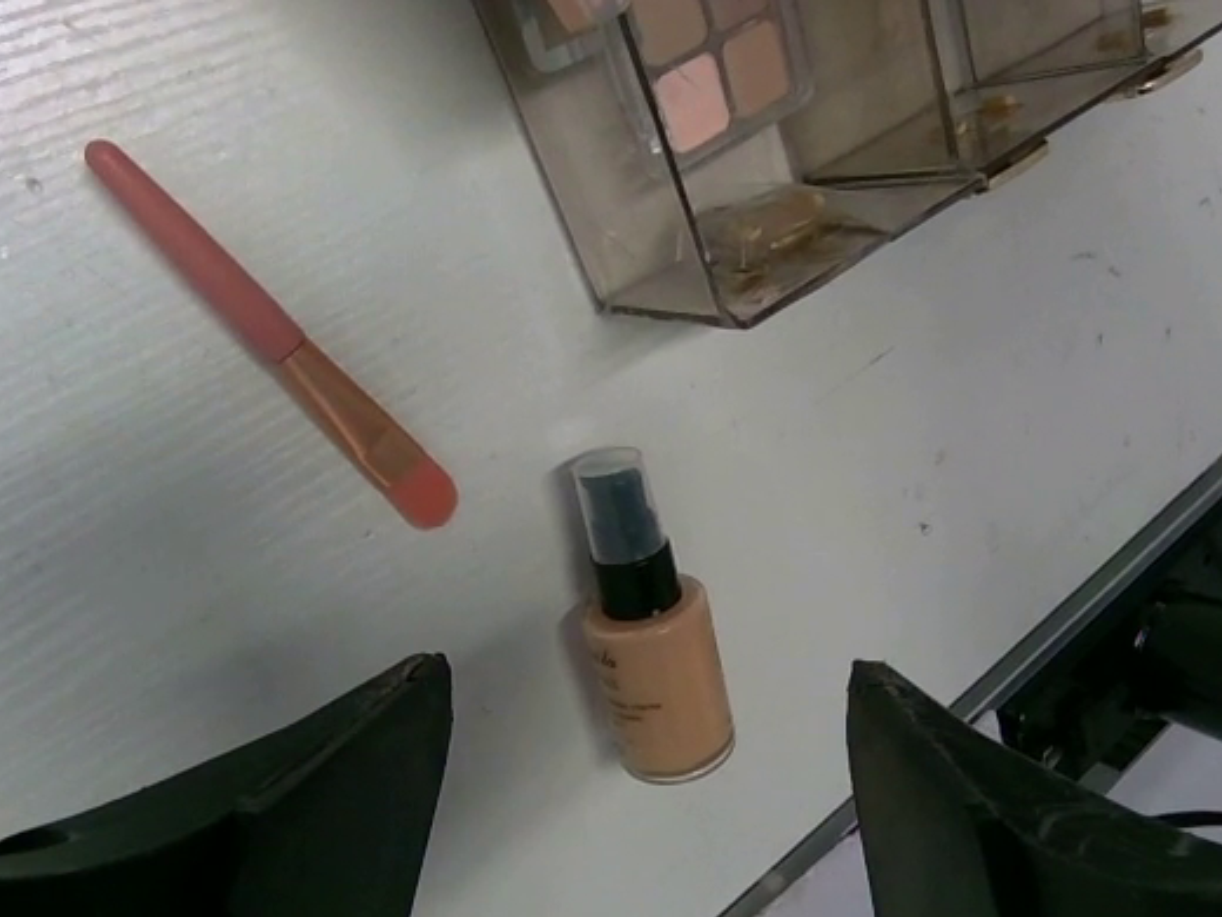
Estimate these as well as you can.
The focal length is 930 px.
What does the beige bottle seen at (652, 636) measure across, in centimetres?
3.5 centimetres
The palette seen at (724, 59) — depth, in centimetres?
22.8 centimetres
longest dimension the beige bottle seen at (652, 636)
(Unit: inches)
3.8 inches
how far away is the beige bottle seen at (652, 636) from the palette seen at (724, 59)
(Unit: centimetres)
14.7 centimetres
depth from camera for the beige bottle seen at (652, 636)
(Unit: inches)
9.8 inches
